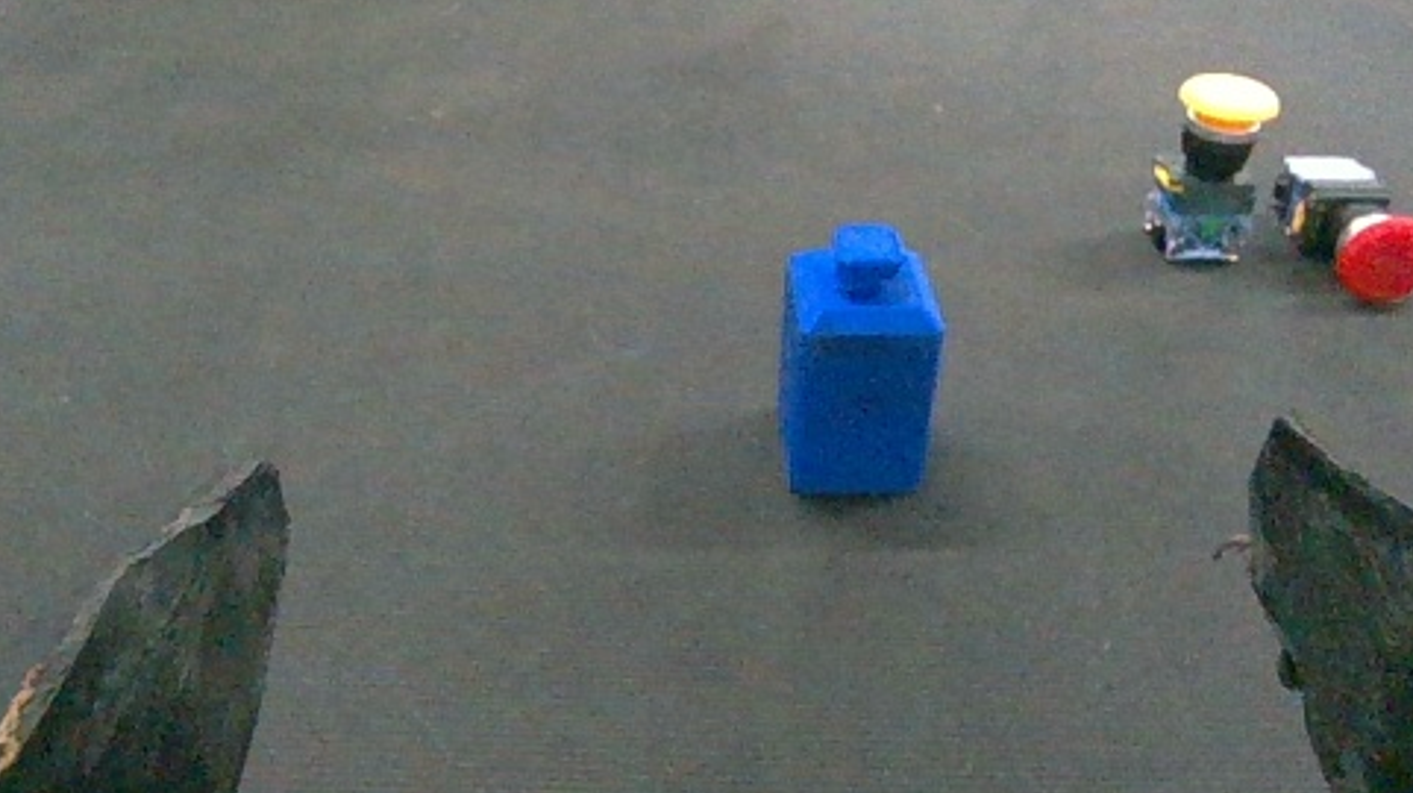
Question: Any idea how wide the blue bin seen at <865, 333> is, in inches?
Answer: Approx. 1.9 inches

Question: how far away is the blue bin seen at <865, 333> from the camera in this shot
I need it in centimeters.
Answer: Approx. 37.1 centimeters

